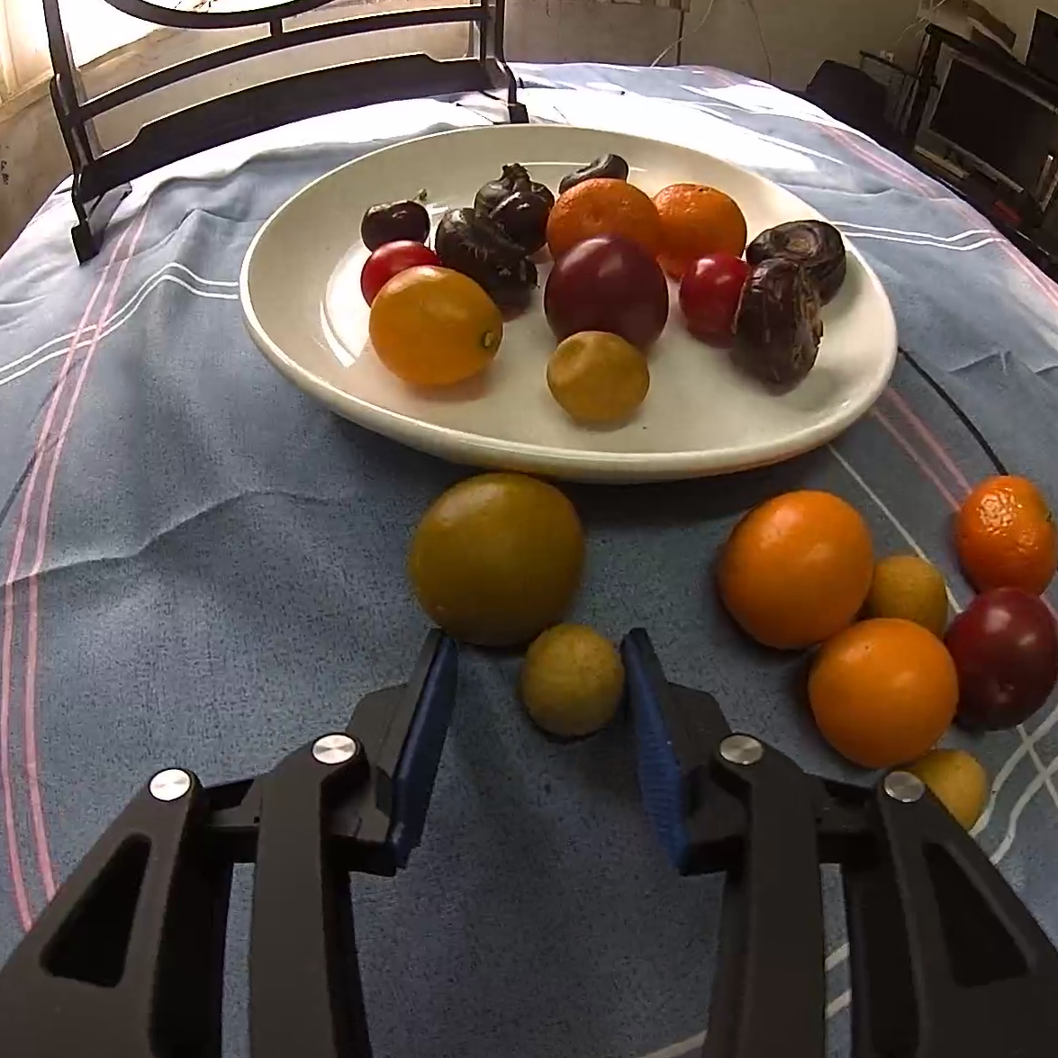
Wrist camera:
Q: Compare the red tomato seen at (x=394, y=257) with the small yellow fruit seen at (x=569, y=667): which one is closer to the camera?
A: The small yellow fruit.
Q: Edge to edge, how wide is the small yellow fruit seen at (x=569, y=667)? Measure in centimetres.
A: 2.1 cm.
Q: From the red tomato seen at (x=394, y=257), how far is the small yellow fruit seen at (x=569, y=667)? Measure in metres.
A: 0.144 m.
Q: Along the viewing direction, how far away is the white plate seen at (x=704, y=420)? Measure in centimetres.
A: 16.7 cm.
